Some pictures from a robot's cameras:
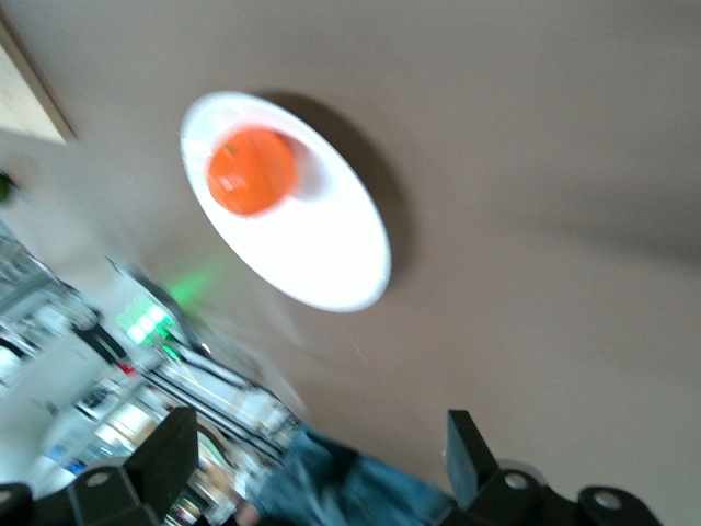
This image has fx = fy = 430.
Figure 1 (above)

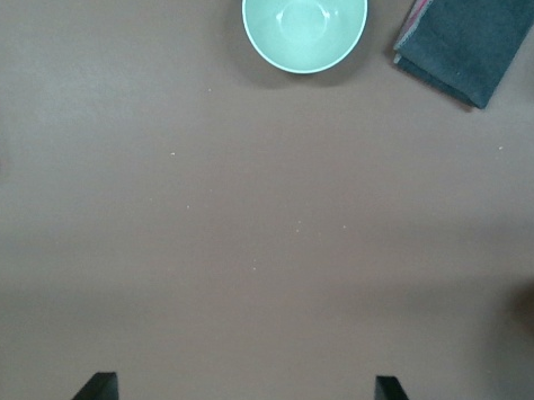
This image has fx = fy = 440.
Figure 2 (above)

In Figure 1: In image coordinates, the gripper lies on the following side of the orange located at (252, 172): right.
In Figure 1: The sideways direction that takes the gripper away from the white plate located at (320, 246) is right.
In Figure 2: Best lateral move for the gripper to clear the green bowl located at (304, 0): left.
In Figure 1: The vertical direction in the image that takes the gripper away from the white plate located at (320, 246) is down.
